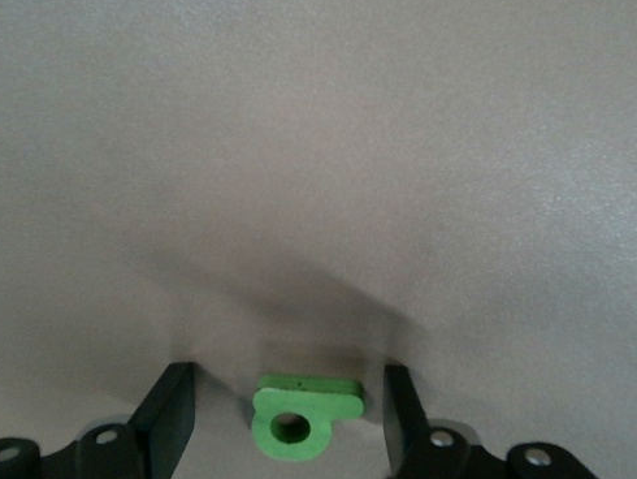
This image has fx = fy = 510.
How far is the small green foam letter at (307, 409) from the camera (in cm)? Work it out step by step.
Actual size ~ 2.6 cm
Opposite edges: (304, 459), (310, 376)
Size in pixels = sqrt((310 - 304)**2 + (459 - 376)**2) = 83 px
Depth = focal length * actual size / size in pixels = 510 * 2.6 / 83 = 16.0 cm
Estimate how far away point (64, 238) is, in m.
0.145
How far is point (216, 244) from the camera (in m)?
0.144
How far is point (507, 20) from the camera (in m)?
0.129
